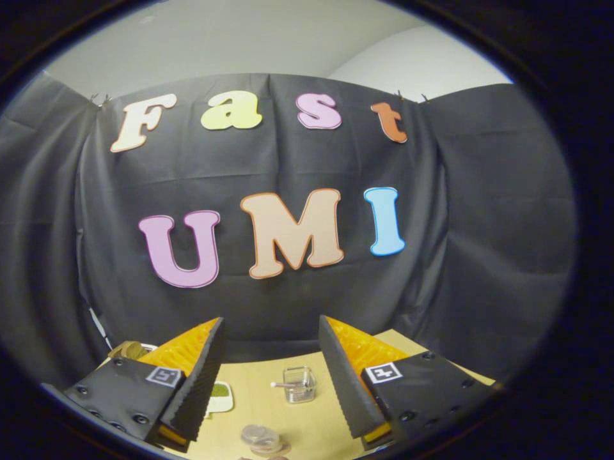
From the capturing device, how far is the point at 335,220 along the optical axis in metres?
0.700

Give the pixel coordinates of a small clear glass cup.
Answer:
[300,384]

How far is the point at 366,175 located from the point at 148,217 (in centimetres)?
80.4

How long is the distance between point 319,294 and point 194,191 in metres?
0.562

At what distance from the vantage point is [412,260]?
0.783 metres

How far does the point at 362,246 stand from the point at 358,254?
3.7 centimetres

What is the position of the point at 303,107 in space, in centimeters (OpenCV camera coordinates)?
(0.7, -57.8, 72.1)

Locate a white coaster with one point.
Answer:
[221,402]

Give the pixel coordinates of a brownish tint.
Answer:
(259, 437)

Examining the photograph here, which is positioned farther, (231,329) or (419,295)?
(419,295)

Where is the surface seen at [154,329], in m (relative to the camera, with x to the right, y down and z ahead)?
(-0.523, 0.404, 0.511)

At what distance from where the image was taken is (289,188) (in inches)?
26.43

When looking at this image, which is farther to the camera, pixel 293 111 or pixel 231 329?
pixel 293 111

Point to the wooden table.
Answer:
(322, 421)

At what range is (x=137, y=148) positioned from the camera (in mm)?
511

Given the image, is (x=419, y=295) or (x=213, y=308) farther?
(x=419, y=295)

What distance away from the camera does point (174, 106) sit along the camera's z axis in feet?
1.826

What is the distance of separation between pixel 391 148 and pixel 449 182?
1.399 feet

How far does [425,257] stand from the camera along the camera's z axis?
839 mm

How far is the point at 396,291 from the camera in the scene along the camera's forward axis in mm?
750

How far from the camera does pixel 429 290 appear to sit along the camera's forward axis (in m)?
0.832
